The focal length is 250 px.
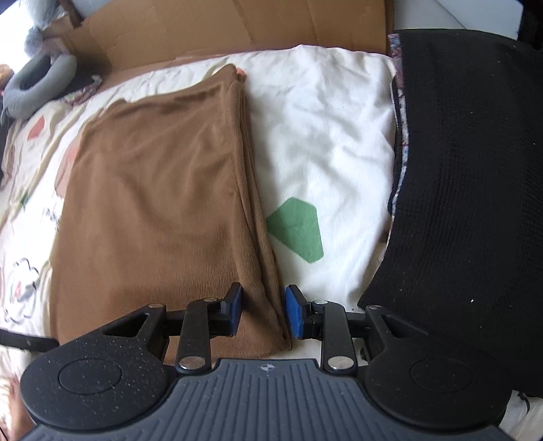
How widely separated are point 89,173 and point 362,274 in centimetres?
34.1

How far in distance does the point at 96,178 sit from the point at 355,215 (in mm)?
298

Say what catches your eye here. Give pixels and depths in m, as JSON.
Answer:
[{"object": "cardboard", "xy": [237, 24], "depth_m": 0.328}, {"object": "brown garment", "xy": [159, 203], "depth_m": 0.220}, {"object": "cream printed bedsheet", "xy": [322, 135], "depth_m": 0.226}, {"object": "black knit fabric", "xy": [475, 169], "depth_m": 0.096}]

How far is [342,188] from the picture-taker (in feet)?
0.644

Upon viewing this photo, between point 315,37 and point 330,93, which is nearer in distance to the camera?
point 330,93

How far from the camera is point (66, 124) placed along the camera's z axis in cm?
40.2

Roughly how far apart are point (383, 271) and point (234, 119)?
192mm

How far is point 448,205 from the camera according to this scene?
0.356 ft

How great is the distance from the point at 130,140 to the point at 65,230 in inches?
5.70

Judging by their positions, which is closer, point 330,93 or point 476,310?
point 476,310

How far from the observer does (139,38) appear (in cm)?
42.0

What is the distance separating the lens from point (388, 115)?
21.2 cm

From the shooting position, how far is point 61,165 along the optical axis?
345mm

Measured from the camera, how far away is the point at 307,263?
0.181m

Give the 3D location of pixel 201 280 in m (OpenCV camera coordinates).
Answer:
(-0.047, 0.036, 0.172)

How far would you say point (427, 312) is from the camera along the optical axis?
118 millimetres

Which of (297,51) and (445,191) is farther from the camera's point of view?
(297,51)

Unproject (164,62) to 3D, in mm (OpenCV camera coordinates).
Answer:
(-249, -398, 467)
